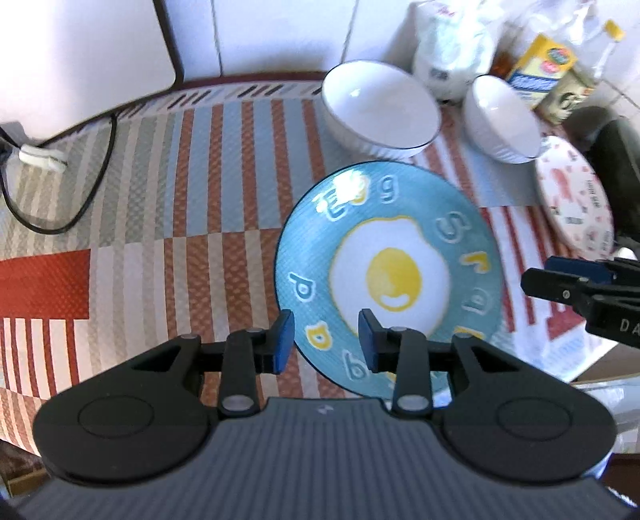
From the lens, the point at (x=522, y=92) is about 30 centimeters away.
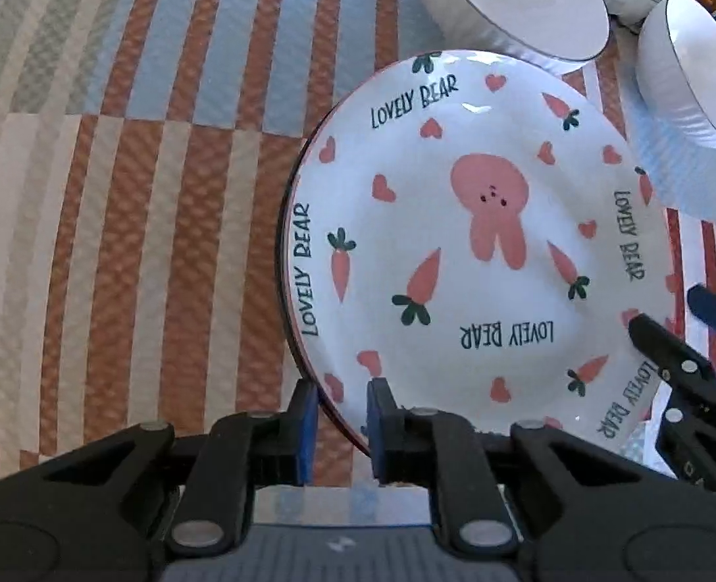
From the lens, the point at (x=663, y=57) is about 25 centimeters away.
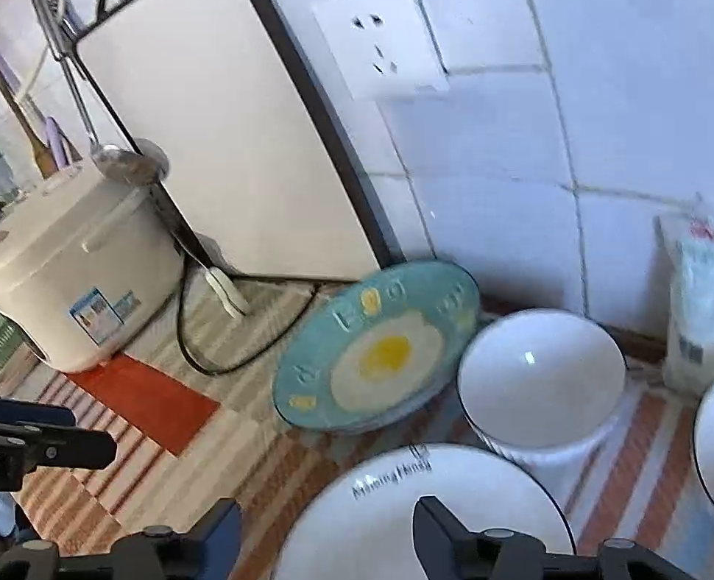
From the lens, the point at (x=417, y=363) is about 44 centimeters away.
